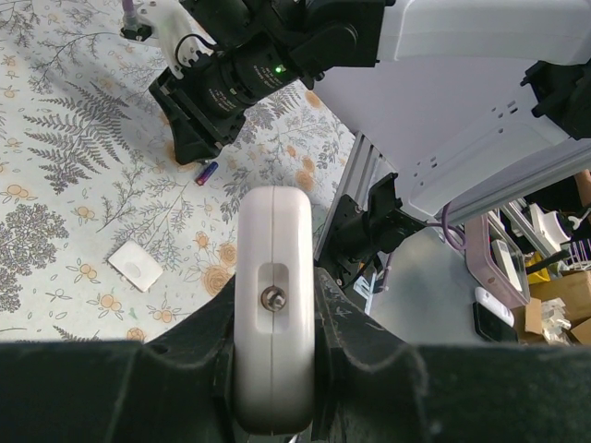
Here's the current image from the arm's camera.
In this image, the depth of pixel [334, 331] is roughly 0.084 m.
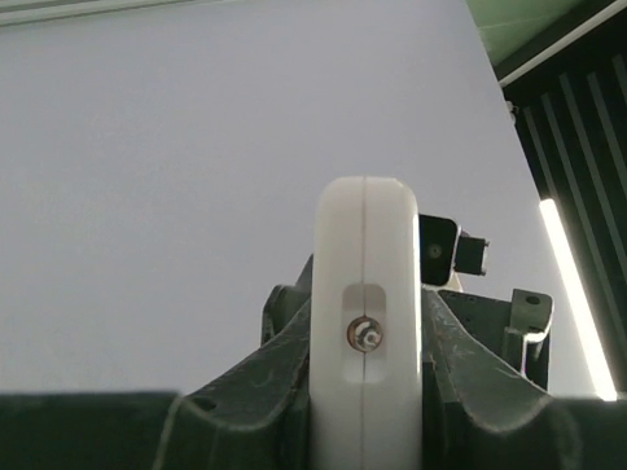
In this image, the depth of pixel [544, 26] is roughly 2.098 m.
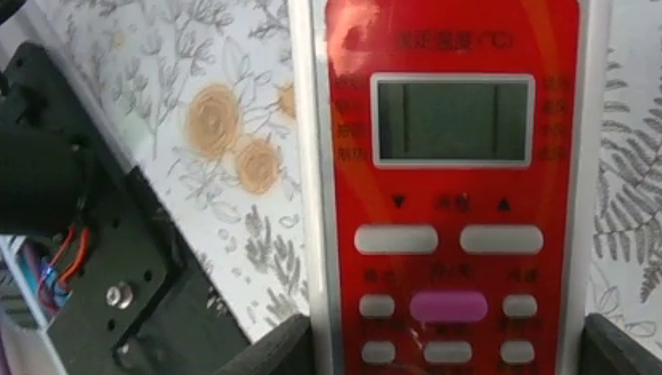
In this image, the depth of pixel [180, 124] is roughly 0.397 m.
